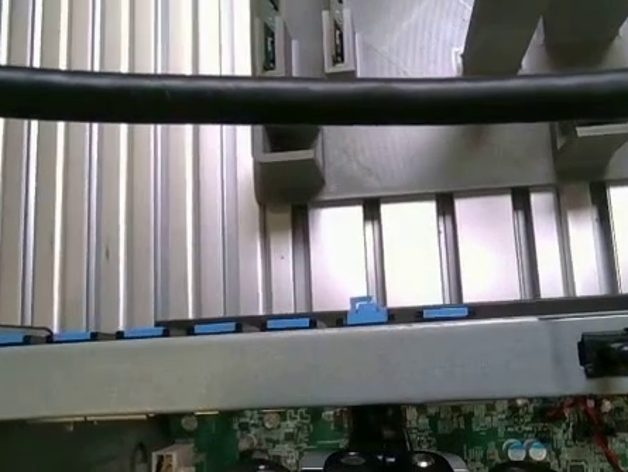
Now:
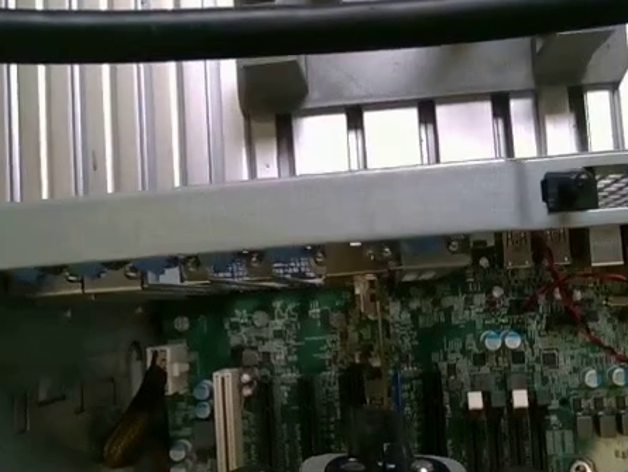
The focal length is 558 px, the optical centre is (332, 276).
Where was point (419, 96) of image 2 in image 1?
[438, 190]
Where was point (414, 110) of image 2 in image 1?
[432, 203]
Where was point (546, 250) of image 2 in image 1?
hidden
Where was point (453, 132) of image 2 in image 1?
[473, 226]
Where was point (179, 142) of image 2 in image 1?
[194, 231]
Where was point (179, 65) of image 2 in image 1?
[196, 150]
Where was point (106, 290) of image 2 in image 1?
[109, 418]
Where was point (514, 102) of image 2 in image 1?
[535, 196]
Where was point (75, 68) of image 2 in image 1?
[93, 156]
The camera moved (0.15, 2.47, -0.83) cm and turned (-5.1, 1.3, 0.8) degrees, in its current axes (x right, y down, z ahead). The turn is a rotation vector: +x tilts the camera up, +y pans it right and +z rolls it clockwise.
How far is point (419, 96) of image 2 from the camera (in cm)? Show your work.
Same point in image 1: (438, 190)
Lens distortion: small
With the camera's turn undone = (438, 190) rotated by (5.1, -1.3, -0.8) degrees = (425, 137)
Shift in y = 137 - 96 = 41 px
Pixels from centre = 137 - 276 = -139 px
Depth = (focal length * move down - pixels from centre * move ahead) / shift = (558 * 2.47 - (-139) * (-0.83)) / 41 = (1378.26 - 115.37) / 41 = 1262.89 / 41 = 30.8 cm
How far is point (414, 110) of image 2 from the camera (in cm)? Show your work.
Same point in image 1: (432, 203)
Lens distortion: small
With the camera's turn undone = (432, 203) rotated by (5.1, -1.3, -0.8) degrees = (419, 151)
Shift in y = 151 - 110 = 41 px
Pixels from centre = 151 - 276 = -125 px
Depth = (focal length * move down - pixels from centre * move ahead) / shift = (558 * 2.47 - (-125) * (-0.83)) / 41 = (1378.26 - 103.75) / 41 = 1274.51 / 41 = 31.1 cm
